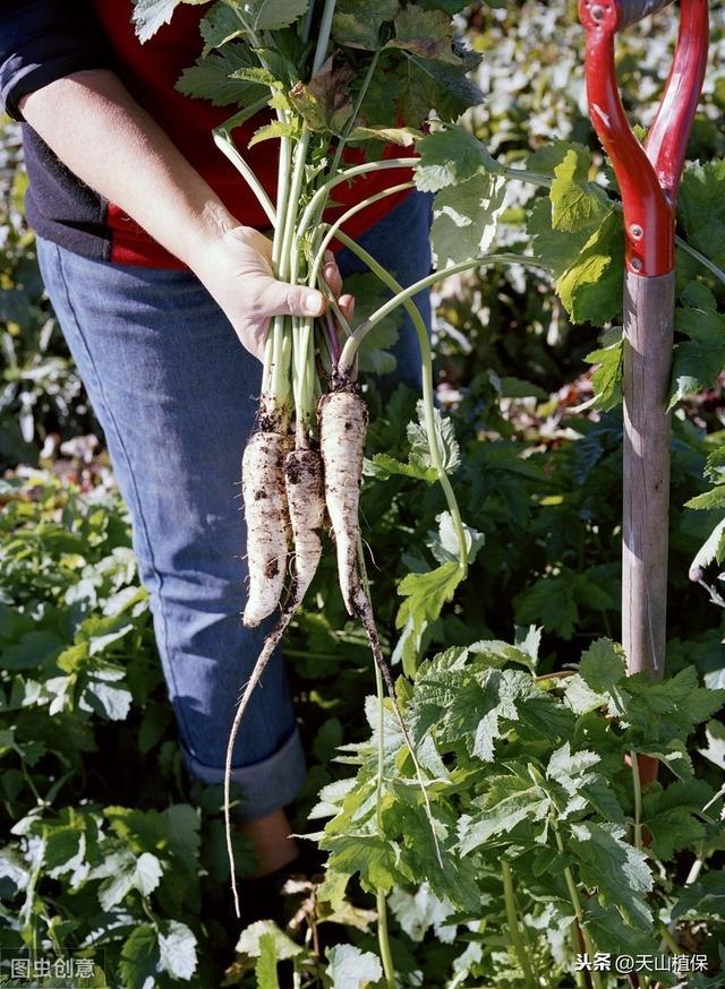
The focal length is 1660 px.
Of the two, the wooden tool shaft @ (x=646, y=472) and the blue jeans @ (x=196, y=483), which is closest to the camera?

the wooden tool shaft

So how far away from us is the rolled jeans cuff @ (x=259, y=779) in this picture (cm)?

222 cm

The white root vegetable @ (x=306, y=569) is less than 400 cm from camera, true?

yes

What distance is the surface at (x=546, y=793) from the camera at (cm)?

168 cm

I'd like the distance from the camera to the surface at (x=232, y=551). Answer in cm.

206 cm

